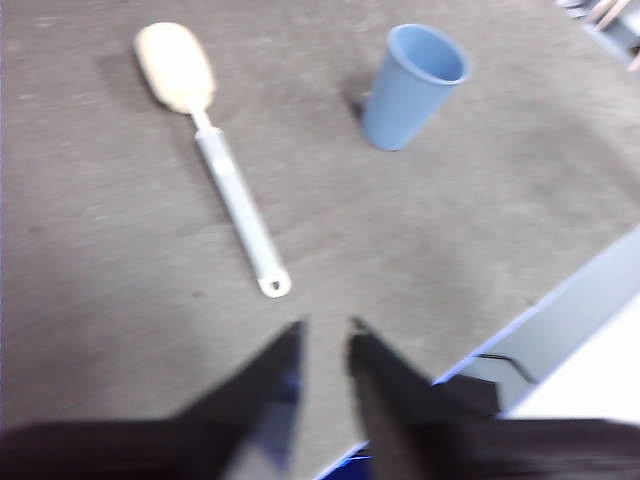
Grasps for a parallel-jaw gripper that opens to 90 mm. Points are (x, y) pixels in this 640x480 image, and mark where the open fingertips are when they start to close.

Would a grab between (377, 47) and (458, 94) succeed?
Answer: Yes

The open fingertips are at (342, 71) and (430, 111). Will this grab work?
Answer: No

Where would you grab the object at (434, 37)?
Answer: [[377, 48], [457, 98]]

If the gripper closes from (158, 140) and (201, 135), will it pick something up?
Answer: No

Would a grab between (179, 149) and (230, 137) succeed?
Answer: Yes

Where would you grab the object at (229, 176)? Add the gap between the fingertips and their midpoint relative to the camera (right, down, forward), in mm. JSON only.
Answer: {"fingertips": [[170, 146], [227, 125]], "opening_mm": 59, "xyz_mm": [-114, -94, 409]}

